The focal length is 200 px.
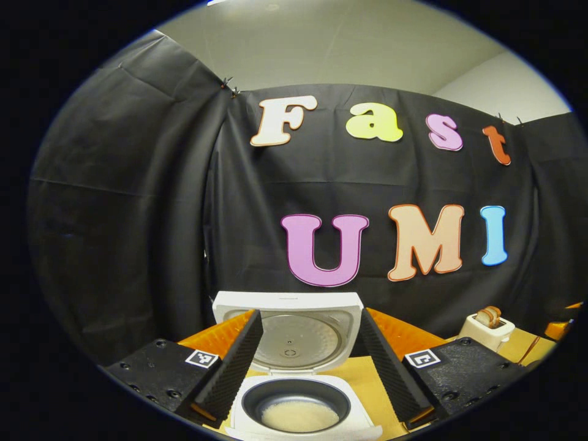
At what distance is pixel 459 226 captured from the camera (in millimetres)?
527

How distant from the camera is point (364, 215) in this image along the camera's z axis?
2.023 feet

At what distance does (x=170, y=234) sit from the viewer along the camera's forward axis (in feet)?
1.77

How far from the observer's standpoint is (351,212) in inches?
24.69

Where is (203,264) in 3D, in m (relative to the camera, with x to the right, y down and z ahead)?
(-0.338, 0.180, 0.650)

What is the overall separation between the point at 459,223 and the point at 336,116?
699 mm

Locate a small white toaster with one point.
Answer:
[484,331]

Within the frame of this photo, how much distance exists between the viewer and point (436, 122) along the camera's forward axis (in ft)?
1.98

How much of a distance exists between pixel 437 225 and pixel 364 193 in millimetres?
296

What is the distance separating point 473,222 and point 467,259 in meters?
0.17

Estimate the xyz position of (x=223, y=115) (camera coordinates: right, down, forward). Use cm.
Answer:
(-35.7, -58.1, 78.8)

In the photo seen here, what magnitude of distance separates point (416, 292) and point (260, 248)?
1.930 ft

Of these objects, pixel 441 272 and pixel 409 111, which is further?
pixel 409 111

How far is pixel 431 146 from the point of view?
0.60 meters

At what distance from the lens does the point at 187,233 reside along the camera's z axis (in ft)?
1.94

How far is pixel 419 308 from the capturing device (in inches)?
21.12

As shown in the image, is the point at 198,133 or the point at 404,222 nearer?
the point at 404,222

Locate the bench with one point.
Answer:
(365, 376)

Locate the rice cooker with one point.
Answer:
(304, 407)
